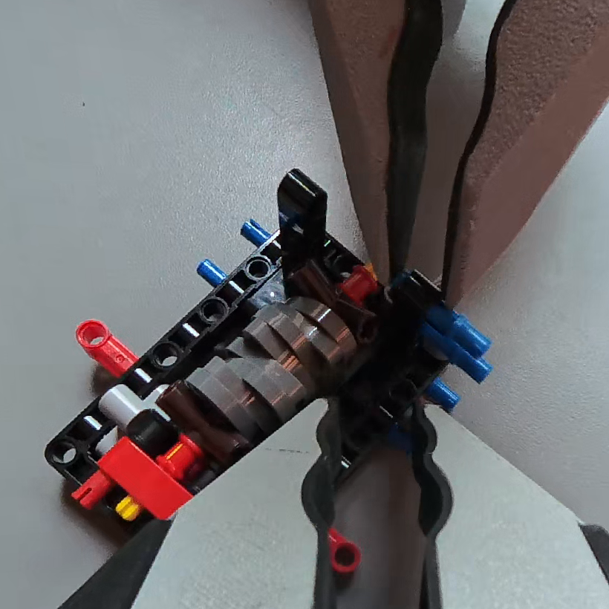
camera to pixel (315, 405) distance pls
In cm, please.
About 12.5 centimetres
camera to pixel (498, 121) distance pls
In cm, please.
About 10.3 centimetres
camera to pixel (488, 194) distance pls
In cm, please.
About 10.7 centimetres
camera to pixel (321, 366) distance pls
In cm, please.
About 13.3 centimetres
camera to pixel (453, 278) distance pls
In cm, please.
About 11.7 centimetres
